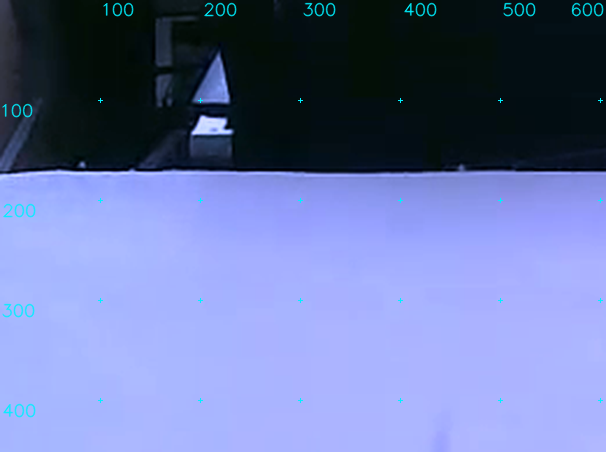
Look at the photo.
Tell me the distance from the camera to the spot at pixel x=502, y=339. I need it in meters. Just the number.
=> 0.352
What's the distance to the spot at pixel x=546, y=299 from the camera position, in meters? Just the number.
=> 0.367
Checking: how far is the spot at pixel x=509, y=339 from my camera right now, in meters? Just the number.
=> 0.352
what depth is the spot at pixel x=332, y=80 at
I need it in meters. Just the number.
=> 0.610
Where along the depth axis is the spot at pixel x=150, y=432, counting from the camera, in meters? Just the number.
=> 0.335
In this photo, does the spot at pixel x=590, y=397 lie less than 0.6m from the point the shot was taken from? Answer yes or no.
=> Yes
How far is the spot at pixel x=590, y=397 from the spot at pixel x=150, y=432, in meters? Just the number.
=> 0.141
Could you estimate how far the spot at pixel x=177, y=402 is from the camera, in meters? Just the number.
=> 0.345
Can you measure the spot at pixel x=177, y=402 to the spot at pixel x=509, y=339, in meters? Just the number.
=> 0.112
